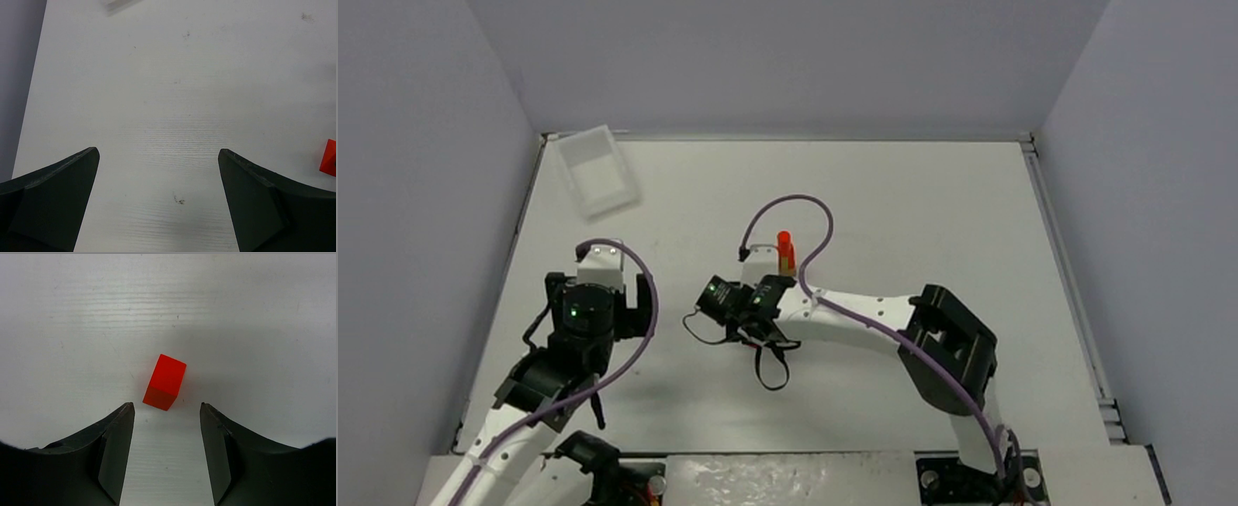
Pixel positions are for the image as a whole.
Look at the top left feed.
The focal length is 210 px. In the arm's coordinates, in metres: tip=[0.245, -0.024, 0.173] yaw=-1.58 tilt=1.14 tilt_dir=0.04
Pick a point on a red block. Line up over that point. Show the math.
Red block: pixel (330, 157)
Spot straight below the gripper: (175, 167)
Gap right in the picture ≈ 0.211 m
Gap up in the picture ≈ 0.010 m
Picture right, in the arm's axes = (cos(yaw), sin(yaw)) = (cos(-1.58), sin(-1.58)) = (-0.009, -1.000)
Picture up, in the arm's axes = (-sin(yaw), cos(yaw)) = (1.000, -0.009)
Move = gap right × picture right + gap up × picture up = 0.211 × (-0.009, -1.000) + 0.010 × (1.000, -0.009) = (0.008, -0.211) m
Target = tip + move = (0.245, -0.024) + (0.008, -0.211) = (0.253, -0.235) m
Distance to move = √(0.008² + (-0.211)²) = 0.211 m
Lined up to begin with (within 0.02 m)? 0.211 ≥ 0.02, so no
